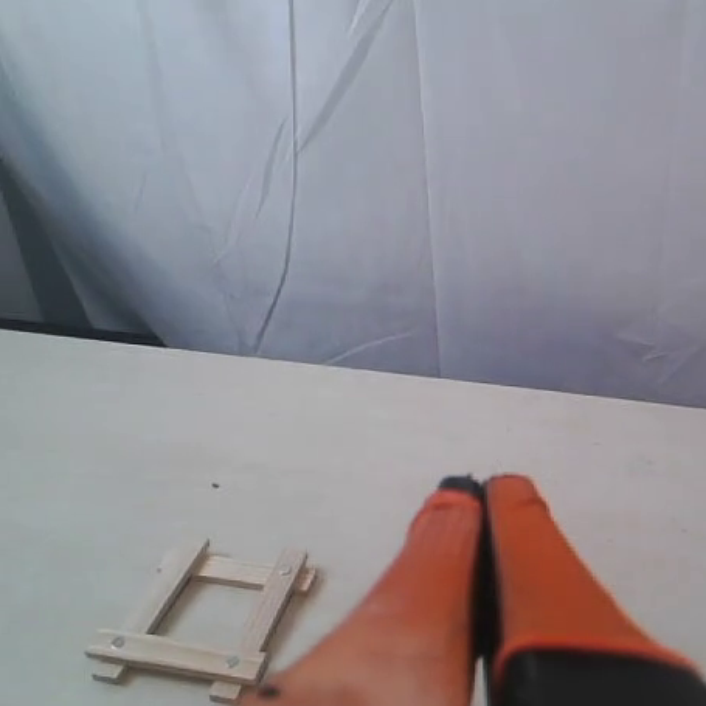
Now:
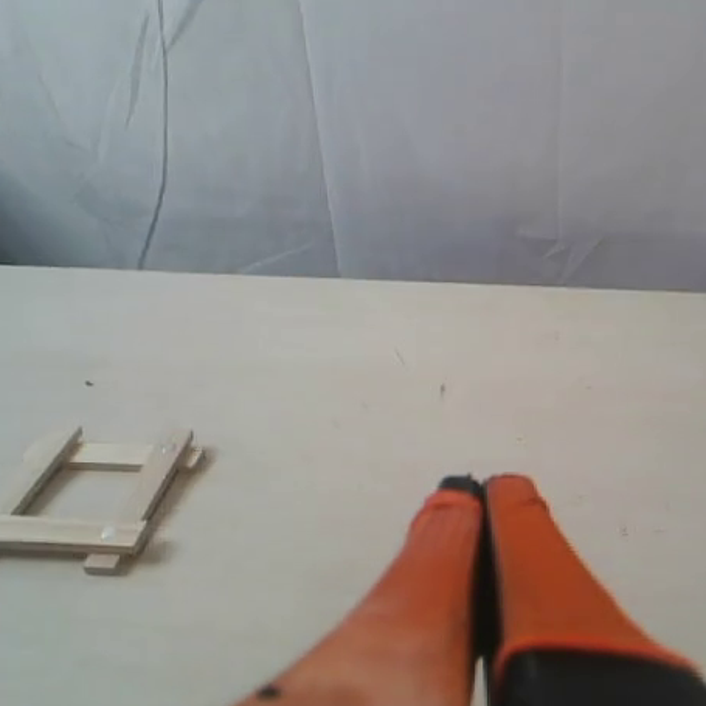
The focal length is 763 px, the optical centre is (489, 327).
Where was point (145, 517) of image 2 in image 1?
[263, 647]
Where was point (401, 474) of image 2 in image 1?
hidden
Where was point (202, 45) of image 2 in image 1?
[330, 151]
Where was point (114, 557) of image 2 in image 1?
[236, 688]
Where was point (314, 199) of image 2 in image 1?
[421, 291]
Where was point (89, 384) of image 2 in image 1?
[215, 486]
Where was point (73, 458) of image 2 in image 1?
[201, 571]
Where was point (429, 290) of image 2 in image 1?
[527, 397]
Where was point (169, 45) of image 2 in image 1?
[300, 150]
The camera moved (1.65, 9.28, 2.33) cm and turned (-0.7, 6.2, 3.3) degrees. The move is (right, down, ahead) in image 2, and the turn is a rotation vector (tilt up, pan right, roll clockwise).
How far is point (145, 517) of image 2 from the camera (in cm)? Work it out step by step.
Match in image 1: (263, 647)
Lens distortion: small
Corrected for the turn = (263, 647) rotated by (0.7, -6.2, -3.3) degrees = (191, 663)
Parallax in y = 663 - 517 = 146 px
Pixels from centre = 663 - 327 = 336 px
Depth = (focal length · move down - pixels from centre · move ahead) / parallax = (763 · 9.28 - 336 · 2.33) / 146 = (7080.64 - 782.88) / 146 = 6297.76 / 146 = 43.1 cm
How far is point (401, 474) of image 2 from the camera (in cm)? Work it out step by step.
Match in image 1: hidden, so can't triangulate
Depth by eye ≈ 48.2 cm
